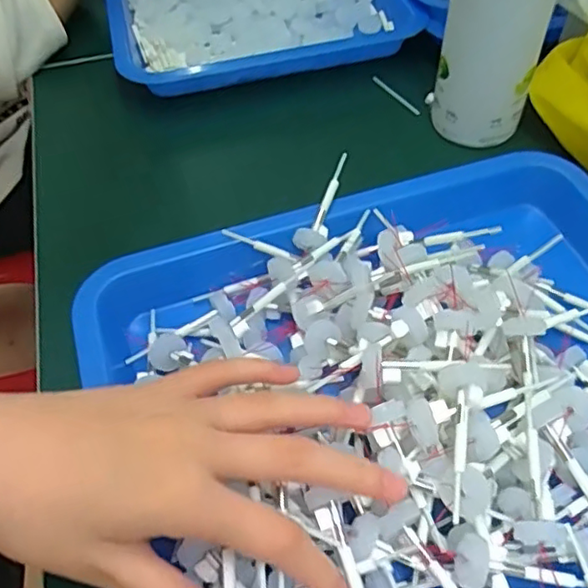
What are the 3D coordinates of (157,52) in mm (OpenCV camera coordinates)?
(-118, -209, 539)

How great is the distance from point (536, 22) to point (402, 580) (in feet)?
1.122

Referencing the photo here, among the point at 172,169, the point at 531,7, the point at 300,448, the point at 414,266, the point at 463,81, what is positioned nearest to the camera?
the point at 300,448

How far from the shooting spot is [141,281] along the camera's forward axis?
0.369m

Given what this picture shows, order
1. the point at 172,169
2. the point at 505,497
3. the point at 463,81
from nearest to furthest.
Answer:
1. the point at 505,497
2. the point at 463,81
3. the point at 172,169

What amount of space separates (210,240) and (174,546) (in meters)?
0.182

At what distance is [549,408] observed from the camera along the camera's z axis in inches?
11.13

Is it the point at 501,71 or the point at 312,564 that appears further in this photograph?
the point at 501,71

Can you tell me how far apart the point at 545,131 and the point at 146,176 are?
0.323m

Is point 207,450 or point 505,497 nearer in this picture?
point 207,450

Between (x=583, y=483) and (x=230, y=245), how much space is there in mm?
228

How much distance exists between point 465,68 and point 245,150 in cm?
18.2

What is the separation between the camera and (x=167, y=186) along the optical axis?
53.1 cm

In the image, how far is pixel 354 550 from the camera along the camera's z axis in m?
0.251

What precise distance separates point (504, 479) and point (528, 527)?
3.3 cm

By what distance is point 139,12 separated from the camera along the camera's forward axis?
0.583m

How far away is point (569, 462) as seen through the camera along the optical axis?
10.84 inches

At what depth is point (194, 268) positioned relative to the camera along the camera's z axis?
1.229ft

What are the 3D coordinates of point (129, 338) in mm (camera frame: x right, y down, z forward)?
(-99, 27, 376)

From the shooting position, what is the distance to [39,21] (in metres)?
0.524

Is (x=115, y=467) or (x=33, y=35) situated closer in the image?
(x=115, y=467)

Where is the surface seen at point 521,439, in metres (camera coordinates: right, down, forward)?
(0.104, 0.066, 0.277)

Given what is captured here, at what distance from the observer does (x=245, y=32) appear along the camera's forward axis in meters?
0.559
